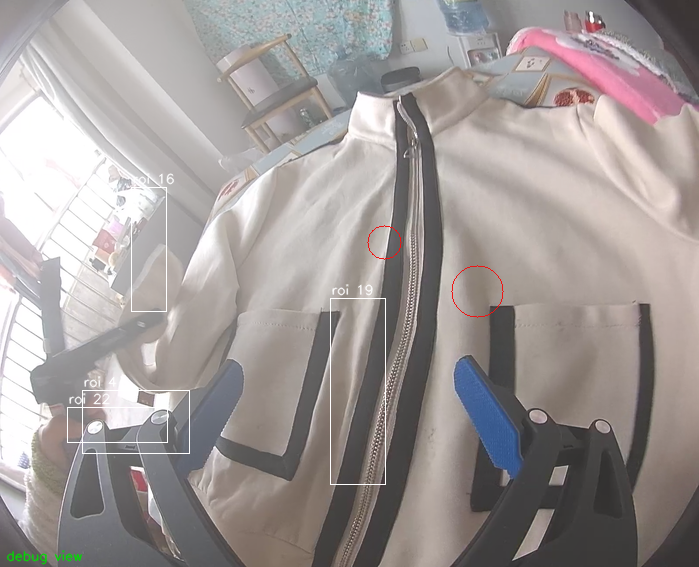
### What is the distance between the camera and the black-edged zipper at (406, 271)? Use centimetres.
18.9

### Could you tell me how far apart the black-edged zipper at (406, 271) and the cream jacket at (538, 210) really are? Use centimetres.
11.4

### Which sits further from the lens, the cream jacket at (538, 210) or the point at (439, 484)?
cream jacket at (538, 210)

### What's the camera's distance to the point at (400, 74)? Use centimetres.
112.7

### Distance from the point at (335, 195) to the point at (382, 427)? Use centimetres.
22.8

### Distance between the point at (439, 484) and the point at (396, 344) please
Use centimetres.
9.0

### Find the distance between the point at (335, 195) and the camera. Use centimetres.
27.5

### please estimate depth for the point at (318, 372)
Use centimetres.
17.7

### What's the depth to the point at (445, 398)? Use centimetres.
13.2

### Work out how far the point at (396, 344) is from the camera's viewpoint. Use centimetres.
16.4

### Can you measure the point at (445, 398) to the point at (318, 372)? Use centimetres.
8.7

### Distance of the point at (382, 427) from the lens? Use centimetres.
13.7

